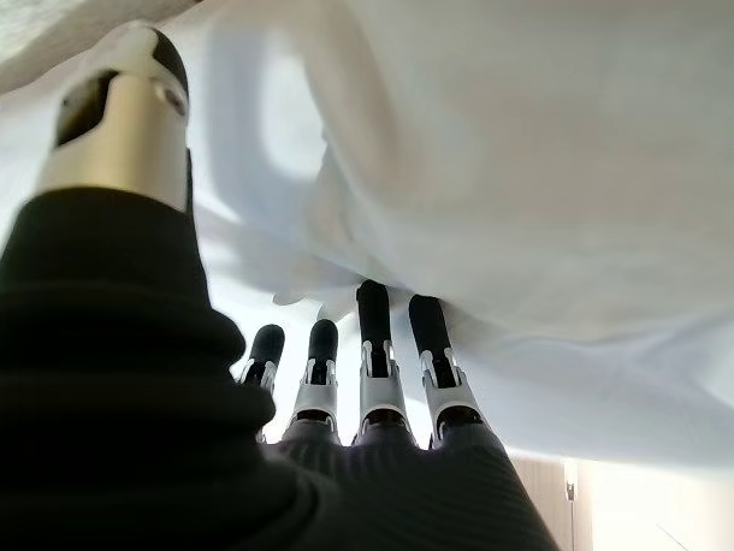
Q1. Please tell me the depth of the white sheet at [499, 164] as seen from the camera. Report lengths in centimeters. Tell me briefly.
A1. That's 10.5 centimeters.

Q2. How far away does the spot at pixel [315, 158] sit from the point where this was shot? Report lengths in centimeters. Tell me briefly.
A2. Close to 10.8 centimeters.

Q3. Between the spot at pixel [256, 289] and the spot at pixel [319, 158], which is nearer the lens? Tell me briefly.
A3. The spot at pixel [319, 158] sits closer.

Q4. Distance of the spot at pixel [266, 289] from camera < 30 centimeters?
A4. Yes

Q5. Between the spot at pixel [319, 158] and the white sheet at [499, 164], what's the distance? Report lengths in centimeters. Tell me briefly.
A5. Roughly 5.1 centimeters.

